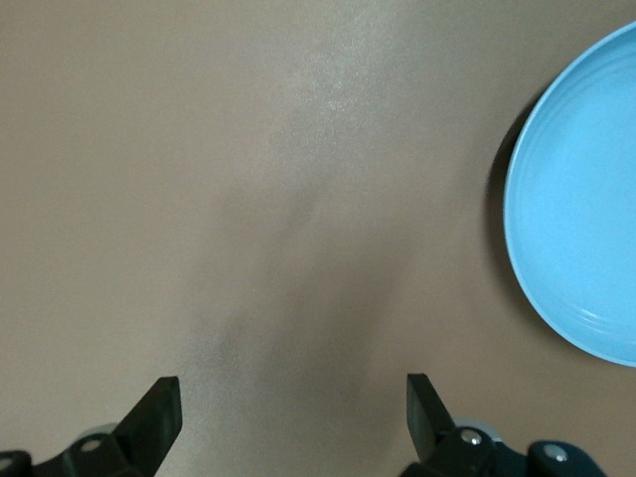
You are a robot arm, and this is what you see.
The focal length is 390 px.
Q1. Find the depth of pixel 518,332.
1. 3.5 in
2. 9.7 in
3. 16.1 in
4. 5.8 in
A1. 2.

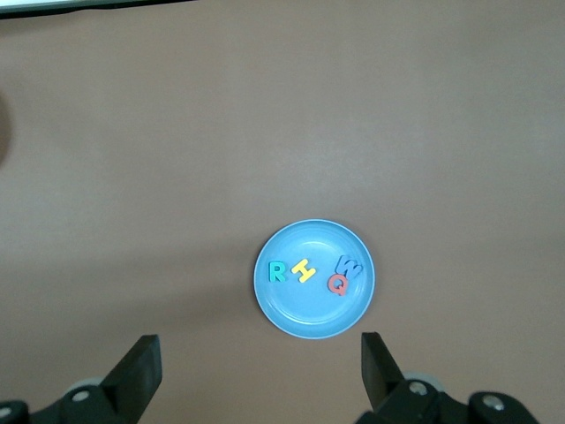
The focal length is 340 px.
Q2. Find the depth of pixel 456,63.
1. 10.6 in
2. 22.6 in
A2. 2.

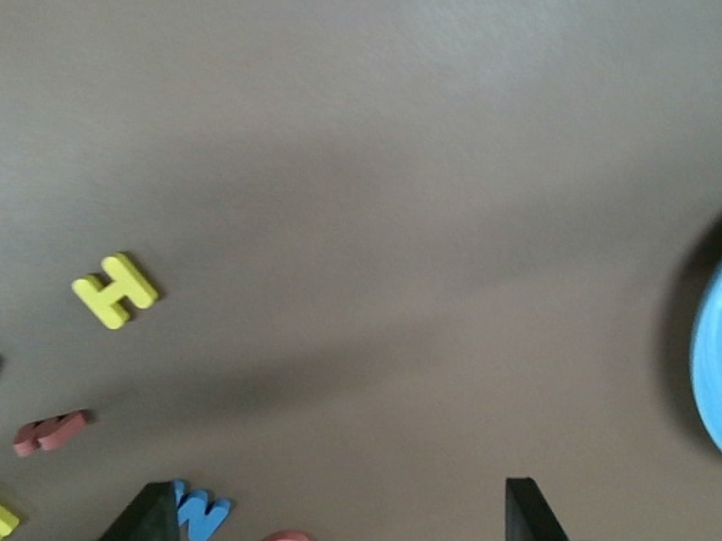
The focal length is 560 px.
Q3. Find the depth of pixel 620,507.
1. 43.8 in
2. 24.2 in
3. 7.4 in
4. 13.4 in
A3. 4.

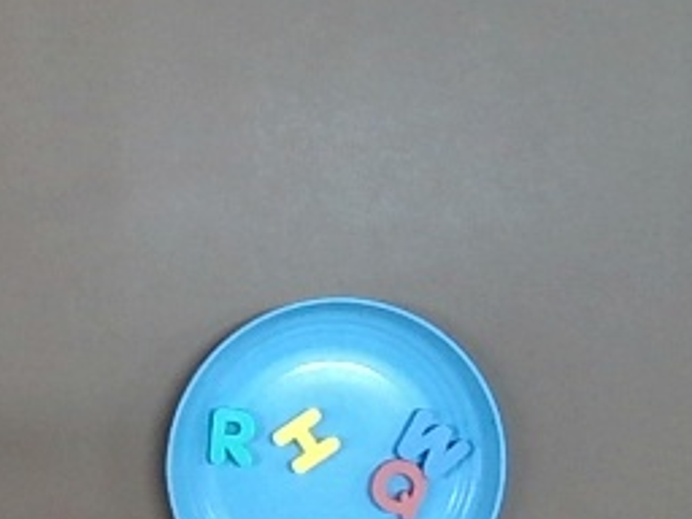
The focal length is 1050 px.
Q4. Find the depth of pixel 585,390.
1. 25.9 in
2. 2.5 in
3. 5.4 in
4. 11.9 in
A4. 1.

